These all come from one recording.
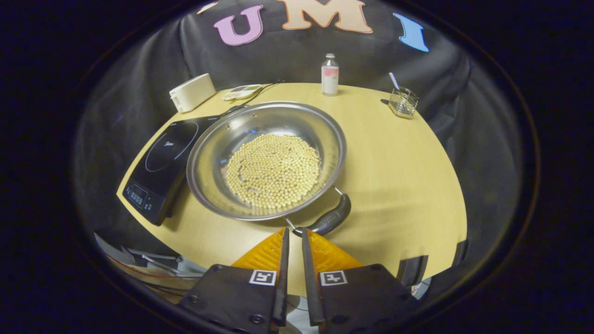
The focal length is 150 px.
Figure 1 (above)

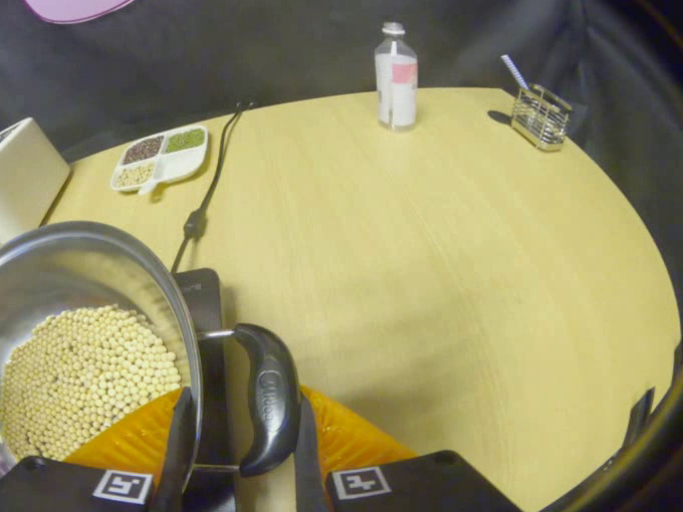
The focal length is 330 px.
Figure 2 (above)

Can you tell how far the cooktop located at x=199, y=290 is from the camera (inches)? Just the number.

9.2

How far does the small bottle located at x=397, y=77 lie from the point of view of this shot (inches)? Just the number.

15.6

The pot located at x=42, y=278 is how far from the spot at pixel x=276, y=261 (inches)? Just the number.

8.7

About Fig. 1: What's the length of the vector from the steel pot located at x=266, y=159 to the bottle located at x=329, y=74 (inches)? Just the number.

16.1

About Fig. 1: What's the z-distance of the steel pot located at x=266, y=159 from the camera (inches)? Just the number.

11.4

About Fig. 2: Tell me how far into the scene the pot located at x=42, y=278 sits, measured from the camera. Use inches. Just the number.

6.6

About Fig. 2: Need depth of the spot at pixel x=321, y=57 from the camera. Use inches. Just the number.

19.5

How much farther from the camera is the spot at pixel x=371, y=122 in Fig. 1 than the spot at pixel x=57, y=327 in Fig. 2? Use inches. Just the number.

7.8

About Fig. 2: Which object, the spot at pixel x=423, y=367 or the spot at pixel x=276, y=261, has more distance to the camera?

spot at pixel x=276, y=261

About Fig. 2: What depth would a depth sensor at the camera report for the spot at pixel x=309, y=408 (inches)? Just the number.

4.6

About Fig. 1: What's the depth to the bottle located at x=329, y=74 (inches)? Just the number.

16.0

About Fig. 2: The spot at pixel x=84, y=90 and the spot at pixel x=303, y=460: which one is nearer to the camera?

spot at pixel x=303, y=460

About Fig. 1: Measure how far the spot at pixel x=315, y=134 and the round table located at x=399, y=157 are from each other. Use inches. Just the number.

8.0

